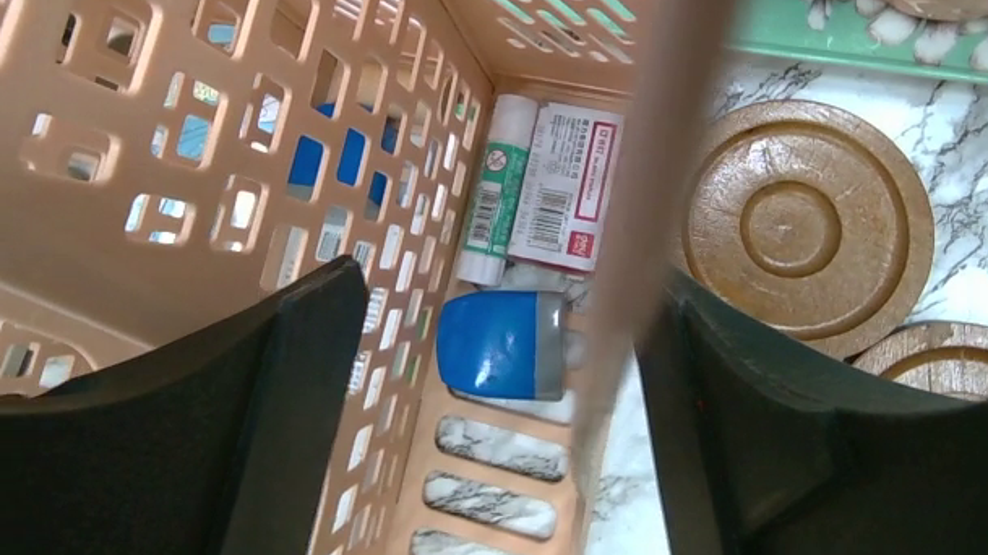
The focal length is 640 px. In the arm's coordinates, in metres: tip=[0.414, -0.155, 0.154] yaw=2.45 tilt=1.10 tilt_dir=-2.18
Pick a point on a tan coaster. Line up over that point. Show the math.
Tan coaster: at (808, 229)
Spot straight below the gripper: (553, 294)
Offset right in the image ≈ 0.106 m
Offset up in the image ≈ 0.026 m
Image right, in the arm's axes = (cos(yaw), sin(yaw)) = (cos(2.45), sin(2.45)) = (-0.770, 0.638)
Image up, in the arm's axes = (-sin(yaw), cos(yaw)) = (-0.638, -0.770)
Move = offset right × image right + offset up × image up = 0.106 × (-0.770, 0.638) + 0.026 × (-0.638, -0.770) = (-0.098, 0.048) m
Target = tip + move = (0.414, -0.155) + (-0.098, 0.048) = (0.316, -0.107) m
Length of the move = √((-0.098)² + 0.048²) = 0.109 m
Already lined up (within 0.02 m)? 0.109 ≥ 0.02, so no
